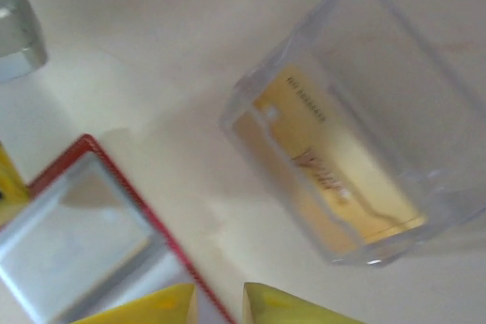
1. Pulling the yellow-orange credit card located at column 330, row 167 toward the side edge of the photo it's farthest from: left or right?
Left
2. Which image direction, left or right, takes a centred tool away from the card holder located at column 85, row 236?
Right
